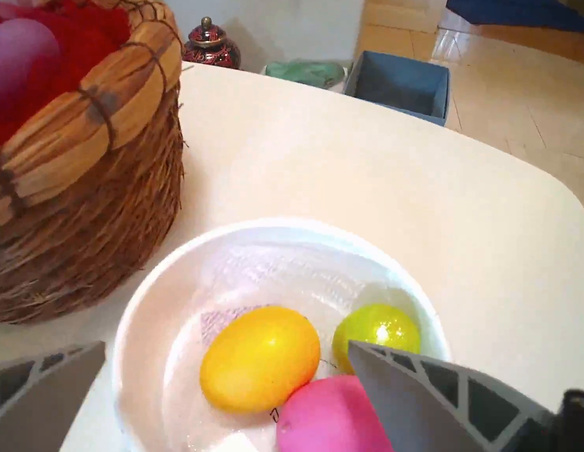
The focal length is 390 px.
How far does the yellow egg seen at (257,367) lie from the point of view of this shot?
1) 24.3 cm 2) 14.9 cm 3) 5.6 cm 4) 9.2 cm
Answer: 2) 14.9 cm
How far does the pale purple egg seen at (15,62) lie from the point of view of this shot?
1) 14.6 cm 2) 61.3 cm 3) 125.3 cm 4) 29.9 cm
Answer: 1) 14.6 cm
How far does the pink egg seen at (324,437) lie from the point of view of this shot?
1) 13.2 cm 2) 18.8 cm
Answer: 1) 13.2 cm
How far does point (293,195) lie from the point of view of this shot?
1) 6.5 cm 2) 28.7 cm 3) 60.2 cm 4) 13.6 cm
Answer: 2) 28.7 cm
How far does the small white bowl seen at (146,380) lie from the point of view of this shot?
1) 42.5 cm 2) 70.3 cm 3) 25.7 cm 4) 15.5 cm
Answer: 4) 15.5 cm
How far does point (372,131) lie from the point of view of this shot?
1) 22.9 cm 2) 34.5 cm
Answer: 2) 34.5 cm
